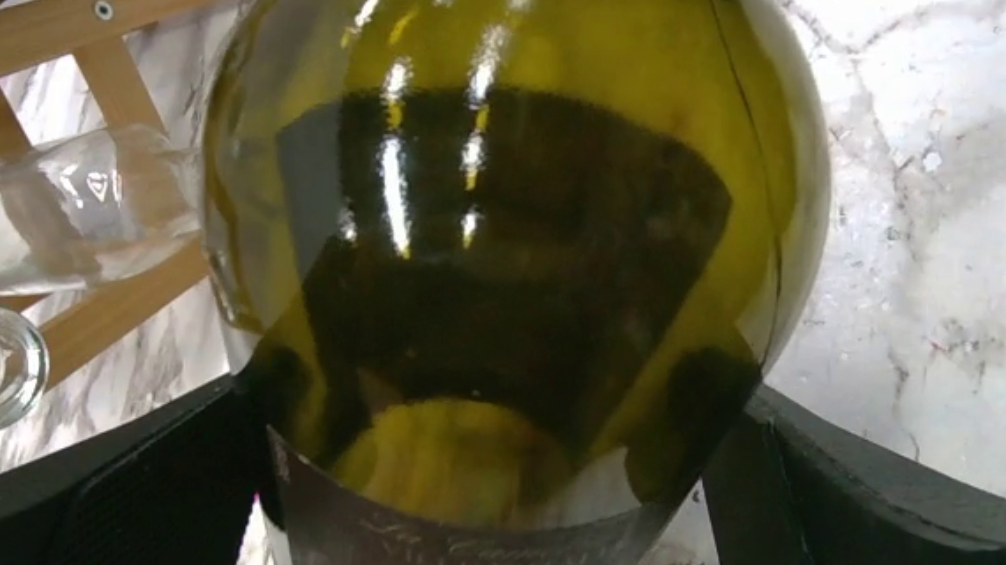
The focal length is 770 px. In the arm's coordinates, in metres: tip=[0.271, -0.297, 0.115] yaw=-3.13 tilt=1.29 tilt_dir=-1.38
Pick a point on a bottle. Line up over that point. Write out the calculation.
Bottle: pixel (505, 117)
Spot straight below the gripper: (481, 381)
Gap right in the image ~ 0.049 m
Gap up in the image ~ 0.003 m
Image right, in the arm's axes = (cos(yaw), sin(yaw)) = (cos(-3.13), sin(-3.13)) = (-1.000, -0.012)
Image up, in the arm's axes = (-sin(yaw), cos(yaw)) = (0.012, -1.000)
Move = gap right * image right + gap up * image up = 0.049 * (-1.000, -0.012) + 0.003 * (0.012, -1.000) = (-0.049, -0.004) m
Target = tip + move = (0.271, -0.297) + (-0.049, -0.004) = (0.222, -0.301) m
Length of the move = sqrt((-0.049)**2 + (-0.004)**2) = 0.049 m
Lined up already (within 0.02 m)? 0.049 >= 0.02, so no
